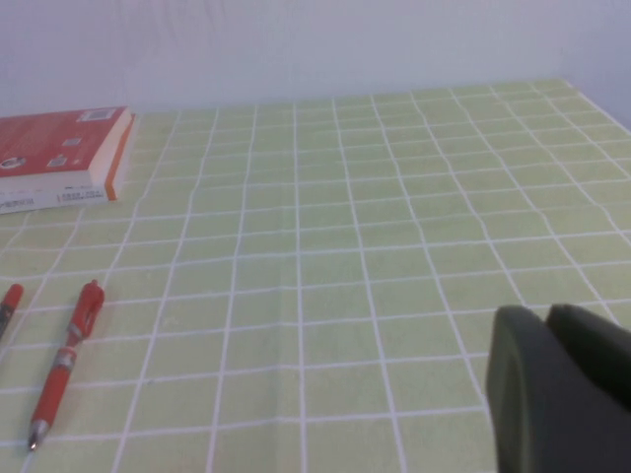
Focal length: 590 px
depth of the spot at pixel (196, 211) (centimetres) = 52.3
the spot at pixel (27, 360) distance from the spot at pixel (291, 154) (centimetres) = 32.9
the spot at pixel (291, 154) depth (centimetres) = 61.3
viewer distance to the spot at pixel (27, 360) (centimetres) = 37.7
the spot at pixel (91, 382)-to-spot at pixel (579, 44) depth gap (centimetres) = 37.8
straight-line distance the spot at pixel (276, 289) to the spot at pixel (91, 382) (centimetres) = 13.4
